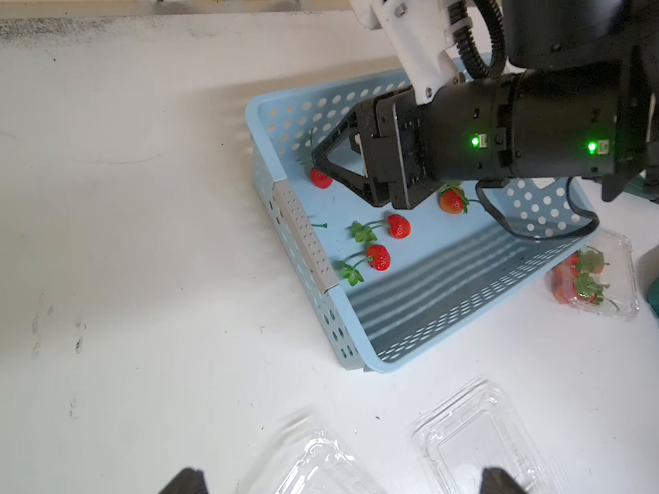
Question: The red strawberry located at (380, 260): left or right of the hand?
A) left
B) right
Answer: B)

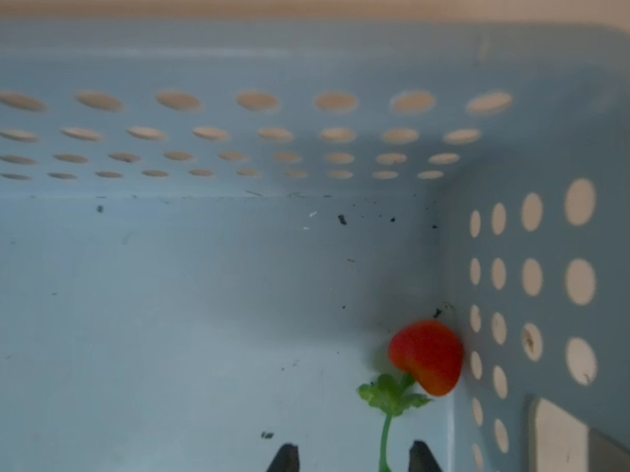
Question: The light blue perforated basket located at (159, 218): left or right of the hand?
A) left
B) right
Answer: A)

